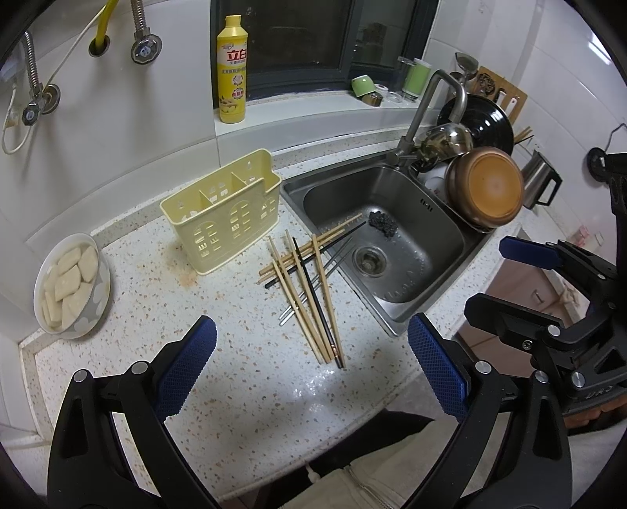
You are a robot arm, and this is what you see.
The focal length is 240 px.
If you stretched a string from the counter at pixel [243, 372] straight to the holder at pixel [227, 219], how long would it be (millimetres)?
230
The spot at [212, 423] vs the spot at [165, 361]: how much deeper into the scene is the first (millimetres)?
196
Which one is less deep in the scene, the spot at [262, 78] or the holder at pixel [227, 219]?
holder at pixel [227, 219]
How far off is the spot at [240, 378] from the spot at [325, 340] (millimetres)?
143
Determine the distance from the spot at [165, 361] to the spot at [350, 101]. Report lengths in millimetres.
736
